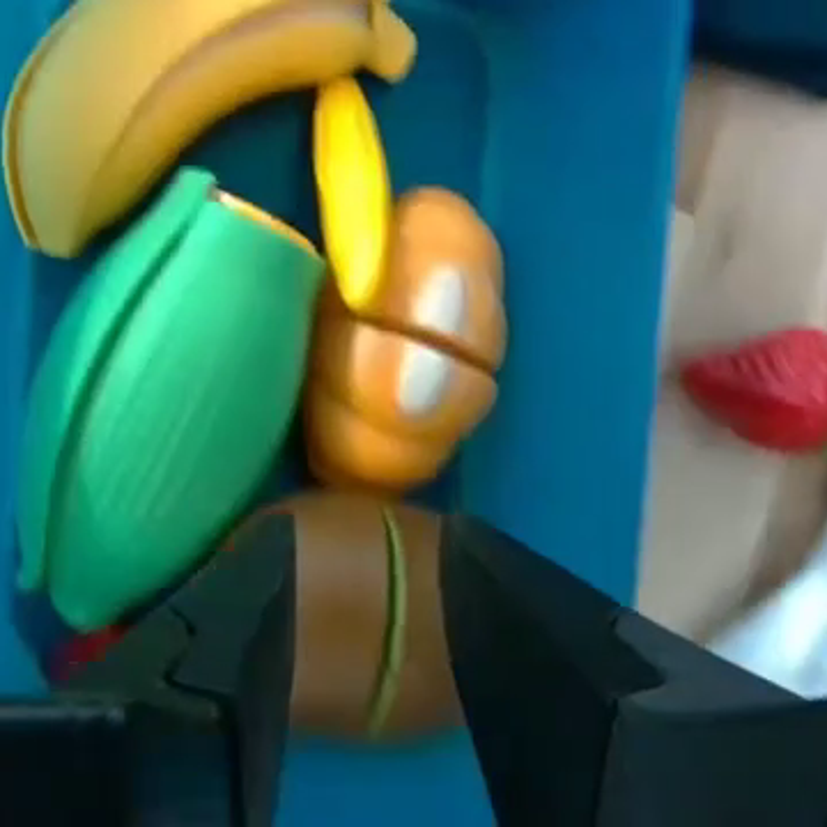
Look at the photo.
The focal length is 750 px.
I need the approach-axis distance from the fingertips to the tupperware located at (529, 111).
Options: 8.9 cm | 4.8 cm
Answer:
8.9 cm
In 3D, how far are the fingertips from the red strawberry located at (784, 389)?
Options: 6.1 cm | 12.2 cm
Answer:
12.2 cm
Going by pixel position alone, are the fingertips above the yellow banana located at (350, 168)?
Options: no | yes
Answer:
no
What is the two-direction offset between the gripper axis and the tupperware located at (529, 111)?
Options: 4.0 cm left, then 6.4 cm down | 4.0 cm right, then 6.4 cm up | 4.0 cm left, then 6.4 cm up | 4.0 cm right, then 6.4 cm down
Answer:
4.0 cm right, then 6.4 cm up
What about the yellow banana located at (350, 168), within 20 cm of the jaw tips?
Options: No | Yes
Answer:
Yes
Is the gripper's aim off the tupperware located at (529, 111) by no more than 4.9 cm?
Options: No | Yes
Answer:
No
